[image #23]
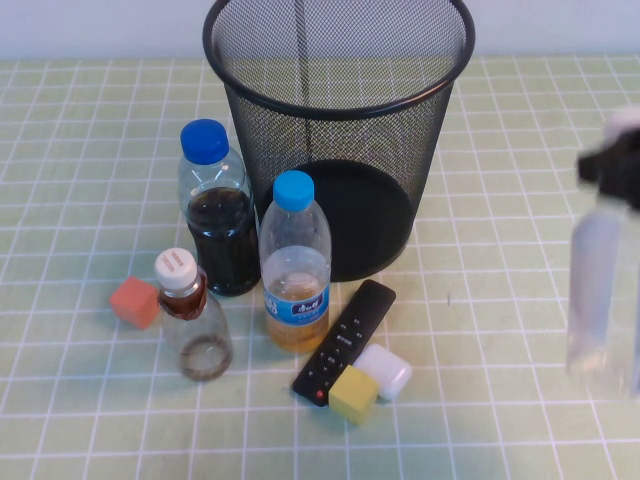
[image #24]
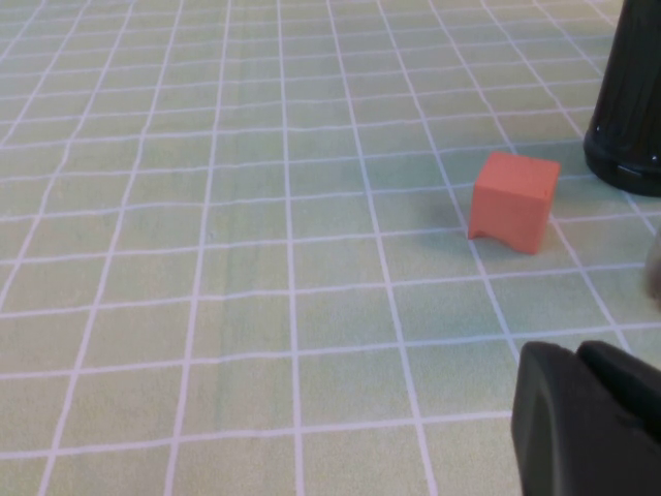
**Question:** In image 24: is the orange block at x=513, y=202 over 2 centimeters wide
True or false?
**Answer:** True

